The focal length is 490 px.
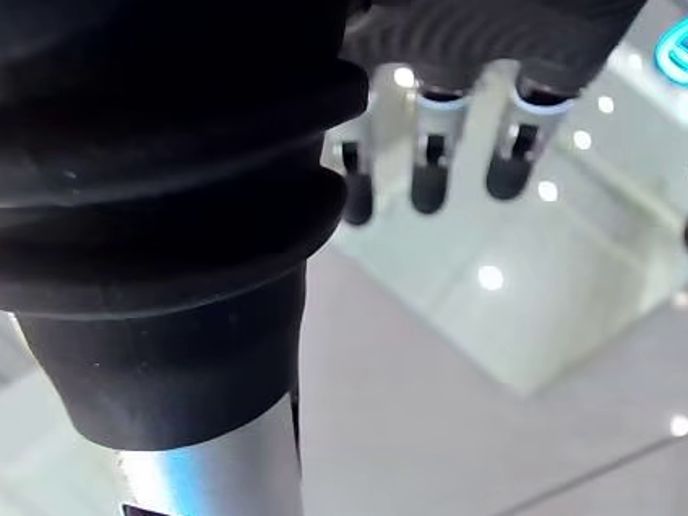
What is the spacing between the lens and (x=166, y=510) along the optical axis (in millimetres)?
79

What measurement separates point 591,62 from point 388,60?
0.138 ft

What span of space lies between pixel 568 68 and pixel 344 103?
0.192 ft

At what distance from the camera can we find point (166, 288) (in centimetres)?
5.9

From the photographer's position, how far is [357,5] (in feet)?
0.23

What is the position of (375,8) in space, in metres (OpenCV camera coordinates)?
(0.005, -0.039, 0.078)

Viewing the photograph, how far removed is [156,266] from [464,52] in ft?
0.23

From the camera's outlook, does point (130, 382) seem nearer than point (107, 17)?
No

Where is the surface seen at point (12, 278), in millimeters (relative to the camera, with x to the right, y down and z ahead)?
(-38, 2, 61)

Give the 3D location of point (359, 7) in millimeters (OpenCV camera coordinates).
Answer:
(2, -35, 70)

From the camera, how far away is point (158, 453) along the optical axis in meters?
0.08

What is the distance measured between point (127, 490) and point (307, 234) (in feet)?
0.18

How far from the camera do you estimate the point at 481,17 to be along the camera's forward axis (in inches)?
3.36

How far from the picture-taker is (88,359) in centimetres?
7.1

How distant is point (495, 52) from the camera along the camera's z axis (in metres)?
0.09

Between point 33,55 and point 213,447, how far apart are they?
0.06 metres

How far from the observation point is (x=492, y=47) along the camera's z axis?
92 millimetres

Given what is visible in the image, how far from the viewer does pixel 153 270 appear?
0.06m
